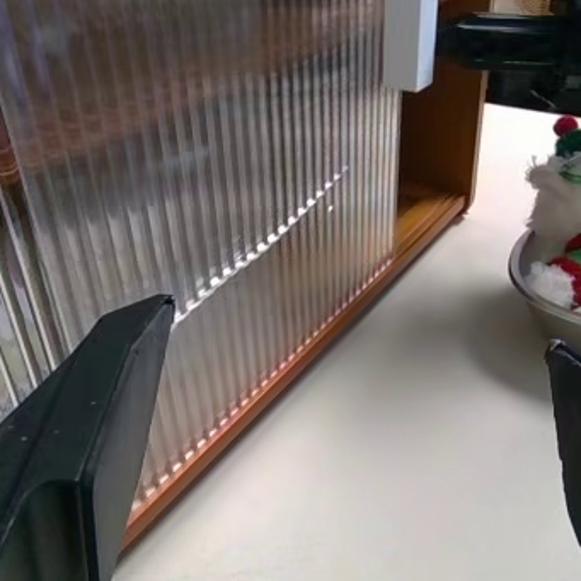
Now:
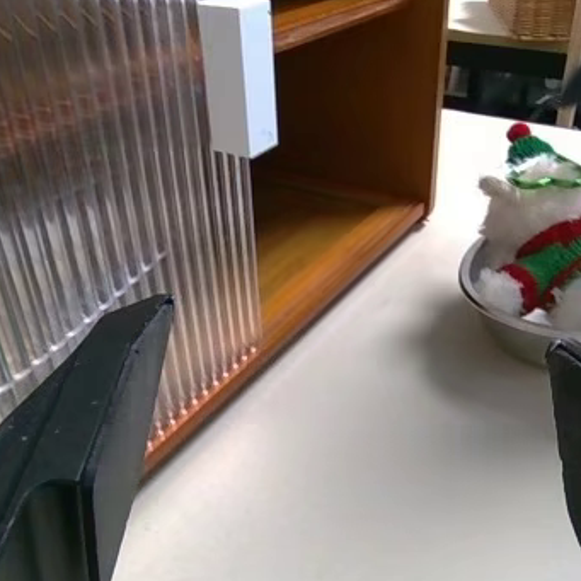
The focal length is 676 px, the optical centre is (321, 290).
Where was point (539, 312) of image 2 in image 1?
out of view
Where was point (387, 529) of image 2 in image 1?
[446, 522]
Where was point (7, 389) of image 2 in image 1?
hidden
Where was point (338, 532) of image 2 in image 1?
[397, 525]
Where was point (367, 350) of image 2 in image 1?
[413, 343]
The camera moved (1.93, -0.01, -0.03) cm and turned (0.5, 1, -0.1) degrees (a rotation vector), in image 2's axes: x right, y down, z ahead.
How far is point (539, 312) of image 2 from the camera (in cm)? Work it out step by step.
Match in image 1: out of view, so can't triangulate
Depth ≈ 34.9 cm
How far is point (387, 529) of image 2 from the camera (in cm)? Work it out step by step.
Match in image 1: (446, 522)
Lens distortion: small
With the camera's turn undone = (446, 522) rotated by (-0.5, -1, 0.1) degrees = (434, 528)
Parallax in x = 434 - 387 = 47 px
Pixels from centre = 434 - 321 = 113 px
Depth = (focal length · move right - pixels from centre · move ahead) / parallax = (676 · 1.93 - 113 · (-0.03)) / 47 = (1304.68 - (-3.39)) / 47 = 1308.07 / 47 = 27.8 cm
